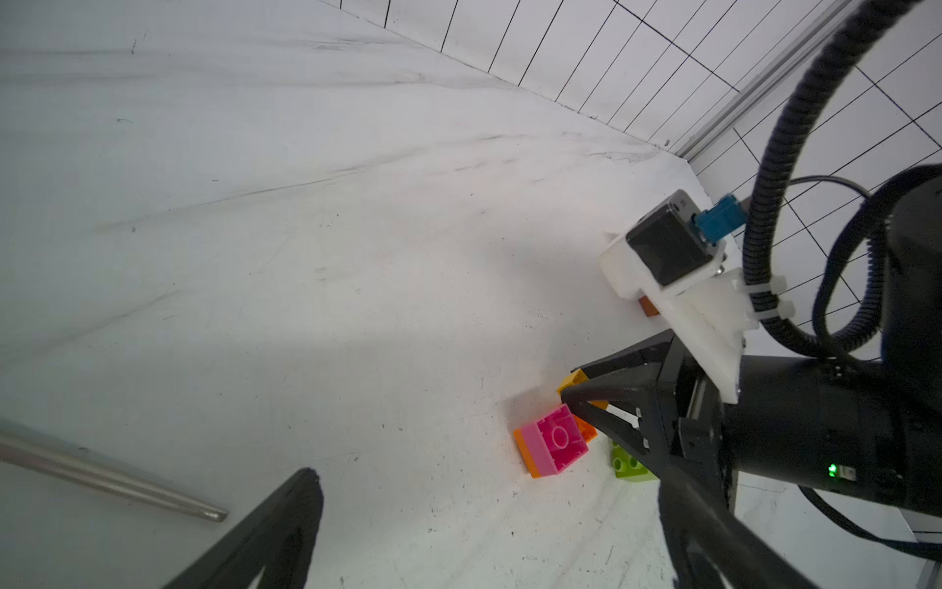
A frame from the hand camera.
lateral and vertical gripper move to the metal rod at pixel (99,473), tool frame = Left 16 cm, then down 3 cm
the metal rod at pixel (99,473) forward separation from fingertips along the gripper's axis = 3 cm
